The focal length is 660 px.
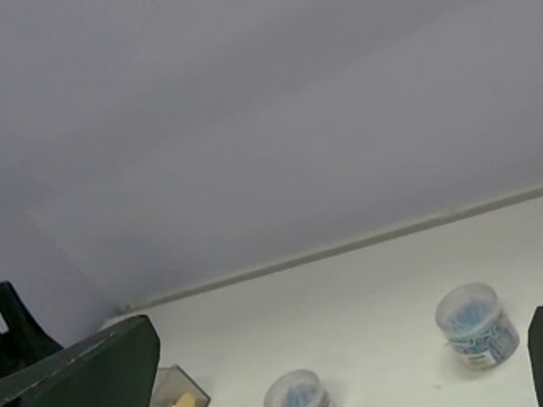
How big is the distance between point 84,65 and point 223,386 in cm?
42.5

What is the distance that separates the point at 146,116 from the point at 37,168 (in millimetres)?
228

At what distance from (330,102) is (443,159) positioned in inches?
5.75

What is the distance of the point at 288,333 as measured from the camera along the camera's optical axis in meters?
0.769

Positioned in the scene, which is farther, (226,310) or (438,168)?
(226,310)

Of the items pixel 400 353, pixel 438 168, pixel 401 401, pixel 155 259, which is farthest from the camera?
pixel 155 259

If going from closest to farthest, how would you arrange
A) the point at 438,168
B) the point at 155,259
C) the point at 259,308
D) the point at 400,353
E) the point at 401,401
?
the point at 401,401
the point at 400,353
the point at 438,168
the point at 259,308
the point at 155,259

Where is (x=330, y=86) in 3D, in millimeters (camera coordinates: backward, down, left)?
(-744, -132, -69)

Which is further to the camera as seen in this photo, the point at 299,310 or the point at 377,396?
the point at 299,310

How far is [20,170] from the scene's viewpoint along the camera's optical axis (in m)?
1.010

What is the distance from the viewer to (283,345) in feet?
2.485

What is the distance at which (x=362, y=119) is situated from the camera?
2.486 feet

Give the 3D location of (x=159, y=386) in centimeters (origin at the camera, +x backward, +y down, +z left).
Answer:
(-70.7, 19.6, 11.8)

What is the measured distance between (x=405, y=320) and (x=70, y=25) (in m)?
0.519

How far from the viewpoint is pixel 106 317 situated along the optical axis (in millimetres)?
1121

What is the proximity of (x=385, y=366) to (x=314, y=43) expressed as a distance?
35.2 centimetres

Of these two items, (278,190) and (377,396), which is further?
(278,190)

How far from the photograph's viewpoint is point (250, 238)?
37.14 inches

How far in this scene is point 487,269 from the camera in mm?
643

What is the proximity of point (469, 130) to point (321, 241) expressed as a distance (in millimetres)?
275

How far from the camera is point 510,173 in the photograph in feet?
2.402

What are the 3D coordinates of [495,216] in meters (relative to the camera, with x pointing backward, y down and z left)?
(-0.707, 0.014, -0.252)

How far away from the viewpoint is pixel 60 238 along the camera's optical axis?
3.551 ft
